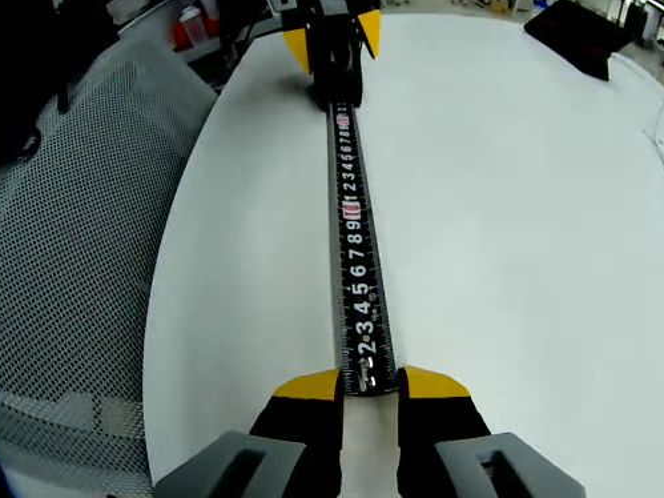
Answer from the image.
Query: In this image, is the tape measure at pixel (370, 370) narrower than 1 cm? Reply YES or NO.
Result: NO.
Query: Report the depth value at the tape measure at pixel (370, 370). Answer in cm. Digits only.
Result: 11.6
